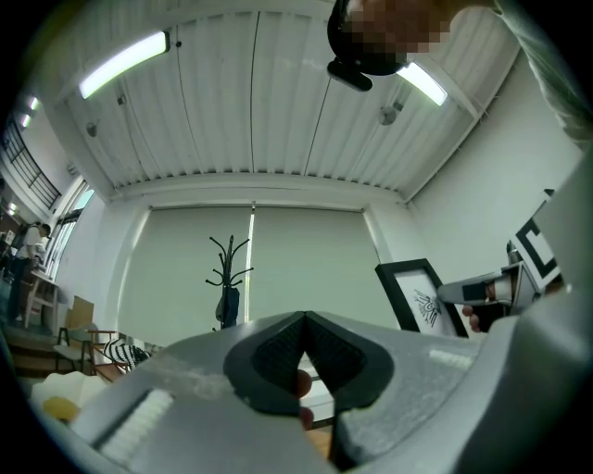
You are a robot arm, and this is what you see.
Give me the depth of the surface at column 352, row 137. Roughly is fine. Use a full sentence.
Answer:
The surface at column 352, row 137 has a depth from the camera of 1.4 meters.
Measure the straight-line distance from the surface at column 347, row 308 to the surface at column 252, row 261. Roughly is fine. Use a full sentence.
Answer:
The direct distance between the surface at column 347, row 308 and the surface at column 252, row 261 works out to 1.2 meters.
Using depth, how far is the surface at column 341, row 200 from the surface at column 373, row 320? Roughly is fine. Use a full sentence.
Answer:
The estimated distance from the surface at column 373, row 320 to the surface at column 341, row 200 is 1.7 meters.
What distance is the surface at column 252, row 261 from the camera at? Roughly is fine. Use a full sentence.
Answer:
The surface at column 252, row 261 sits 1.5 meters from the camera.
